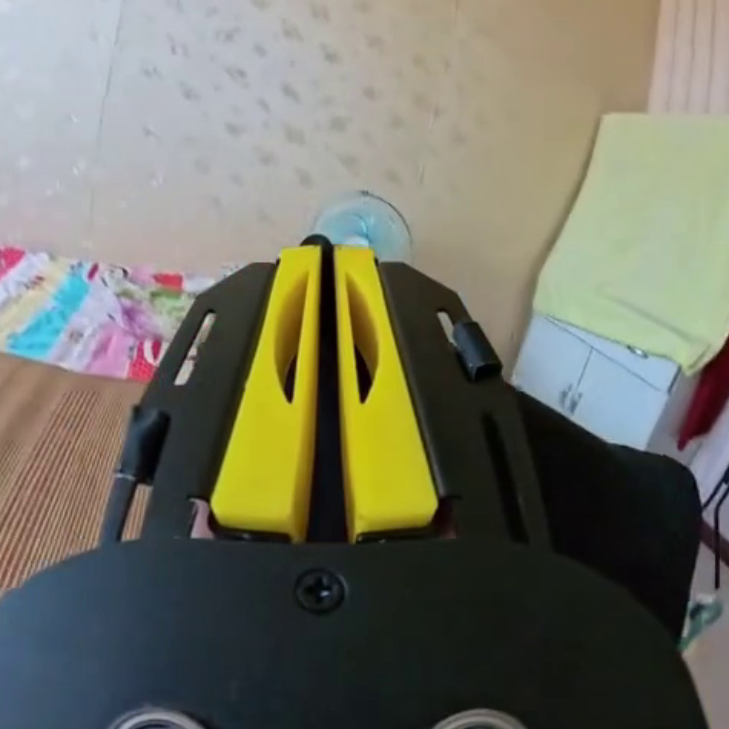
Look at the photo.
Q: In terms of distance to the camera, which is greater: point (x=85, y=401) or point (x=154, y=266)?
A: That would be point (x=154, y=266).
Q: From where this photo was taken, how far away is point (x=51, y=243)?
A: Estimated at 1.39 m.
Q: what depth is point (x=32, y=152) at
A: It's about 1.21 m away.
